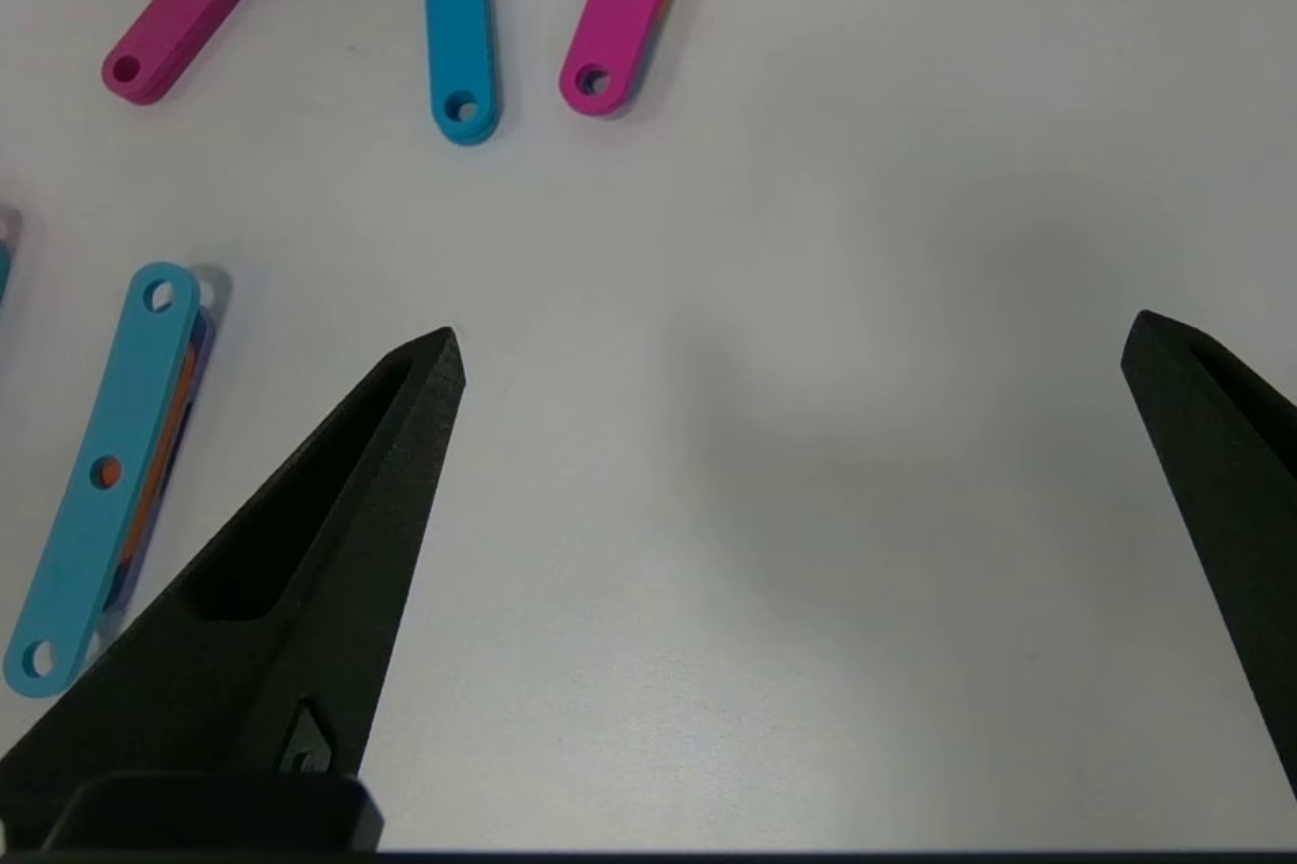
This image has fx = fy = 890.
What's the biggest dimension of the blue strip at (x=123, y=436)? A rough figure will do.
12 cm or so.
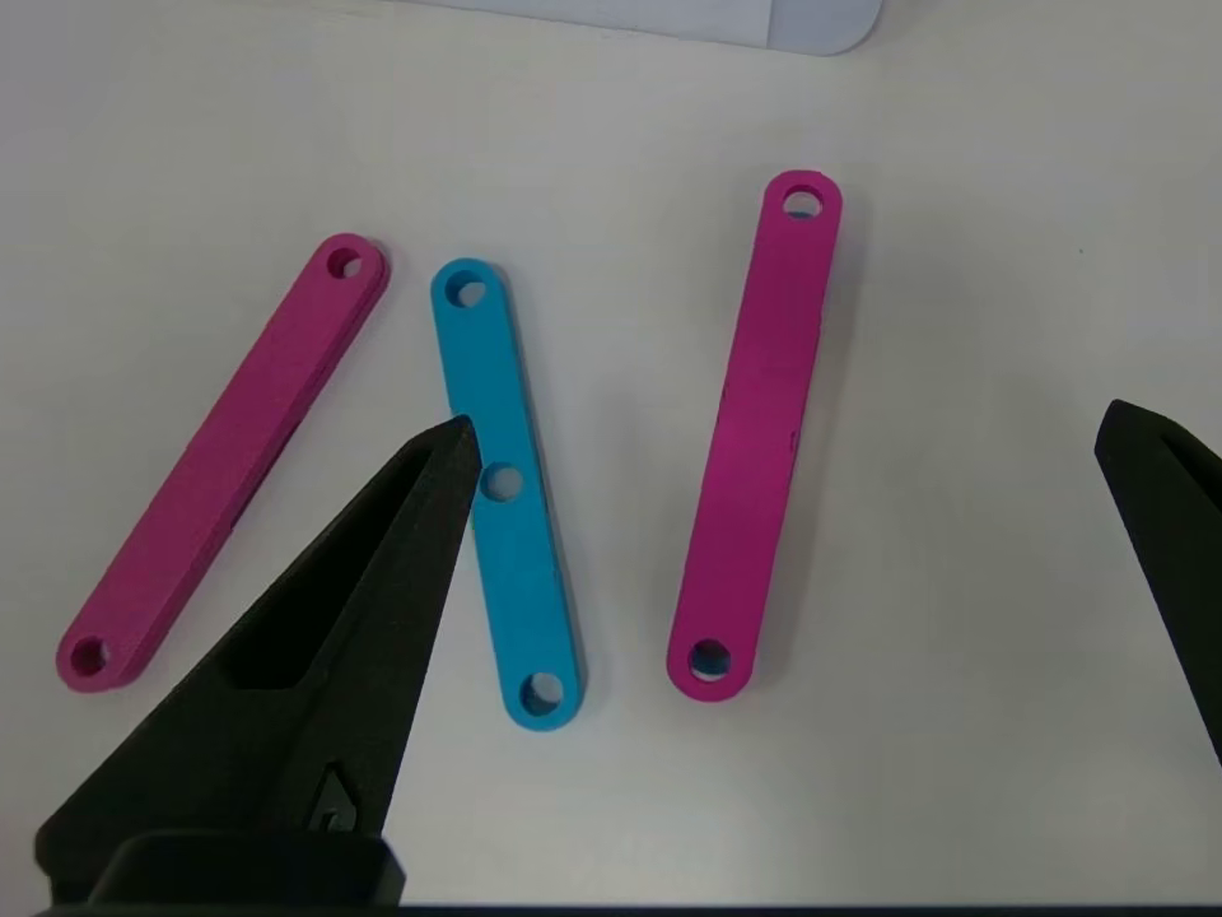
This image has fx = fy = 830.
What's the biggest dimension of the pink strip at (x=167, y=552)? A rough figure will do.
13 cm or so.
